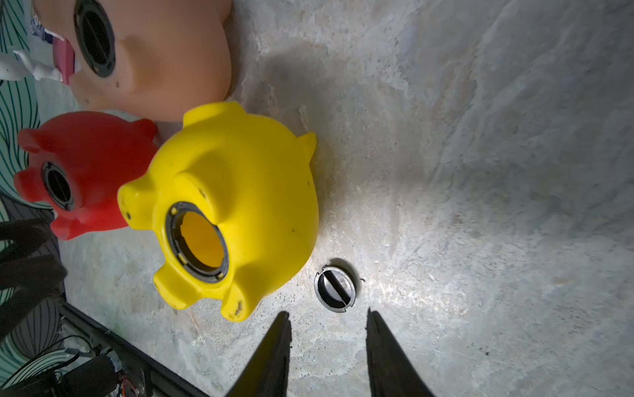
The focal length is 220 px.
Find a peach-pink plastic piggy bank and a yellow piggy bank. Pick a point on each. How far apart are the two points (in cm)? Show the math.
Peach-pink plastic piggy bank: at (150, 47), depth: about 13.8 cm
Yellow piggy bank: at (223, 196), depth: about 10.2 cm
Gap in the image plane: about 10.6 cm
Depth gap = 13.8 - 10.2 = 3.6 cm
Total distance = sqrt(gap in the image plane^2 + depth gap^2) = sqrt(10.6^2 + 3.6^2) = 11.2 cm
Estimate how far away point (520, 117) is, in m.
0.128
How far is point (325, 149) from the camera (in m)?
0.183
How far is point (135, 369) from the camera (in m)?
0.364
